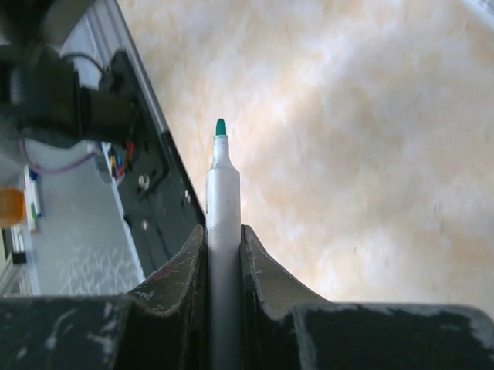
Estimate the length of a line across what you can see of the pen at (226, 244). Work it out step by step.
Actual size ≈ 1.2 cm
Edge pixels: (207, 244), (239, 244)
Size in pixels = 239 − 207 = 32 px
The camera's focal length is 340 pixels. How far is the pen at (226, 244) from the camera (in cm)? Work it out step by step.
Distance from the camera = focal length × actual size / size in pixels = 340 × 1.2 / 32 = 12.8 cm
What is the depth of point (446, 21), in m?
0.191
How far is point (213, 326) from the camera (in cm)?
10.6
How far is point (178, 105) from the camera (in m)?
0.361
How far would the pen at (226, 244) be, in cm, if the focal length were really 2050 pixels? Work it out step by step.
Distance from the camera = focal length × actual size / size in pixels = 2050 × 1.2 / 32 = 76.9 cm
